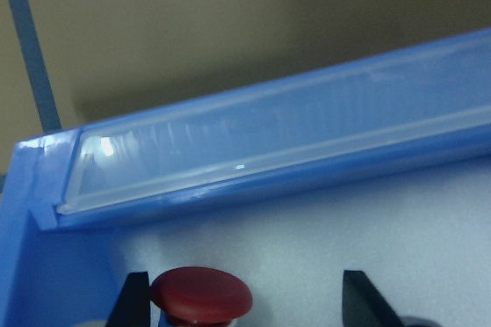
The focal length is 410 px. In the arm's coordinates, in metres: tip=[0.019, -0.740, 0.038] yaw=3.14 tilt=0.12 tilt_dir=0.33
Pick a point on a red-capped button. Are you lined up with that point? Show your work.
Red-capped button: pixel (201, 297)
Where the gripper would land: (243, 288)
Offset right in the image ≈ -0.014 m
Offset up in the image ≈ 0.007 m (measured parallel to the ground, though from here the point appears below the landing spot)
Image right, in the arm's axes = (cos(yaw), sin(yaw)) = (cos(3.14), sin(3.14)) = (-1.000, 0.002)
Image up, in the arm's axes = (-sin(yaw), cos(yaw)) = (-0.002, -1.000)
Move = offset right * image right + offset up * image up = -0.014 * (-1.000, 0.002) + 0.007 * (-0.002, -1.000) = (0.014, -0.007) m
Goal = tip + move = (0.019, -0.740) + (0.014, -0.007) = (0.033, -0.747) m
Distance to move = sqrt(0.014^2 + (-0.007)^2) = 0.016 m
Lined up (within 0.02 m)? 0.016 < 0.02, so yes
